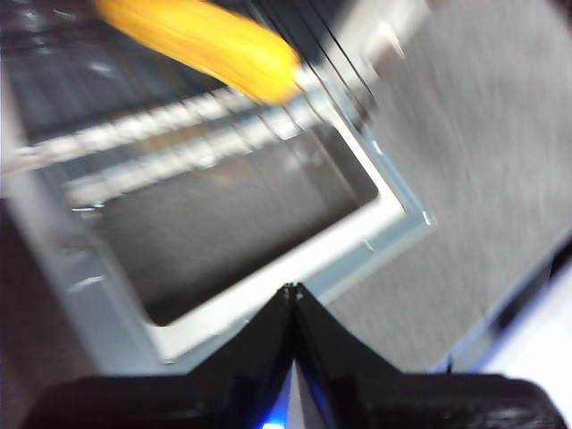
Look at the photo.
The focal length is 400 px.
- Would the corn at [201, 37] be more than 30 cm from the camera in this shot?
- no
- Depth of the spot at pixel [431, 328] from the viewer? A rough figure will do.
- The spot at pixel [431, 328] sits about 37 cm away.
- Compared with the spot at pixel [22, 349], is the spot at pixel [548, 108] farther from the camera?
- yes
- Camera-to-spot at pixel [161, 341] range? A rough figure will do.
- It's roughly 24 cm from the lens.
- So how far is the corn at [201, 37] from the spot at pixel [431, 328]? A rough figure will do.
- Roughly 31 cm.
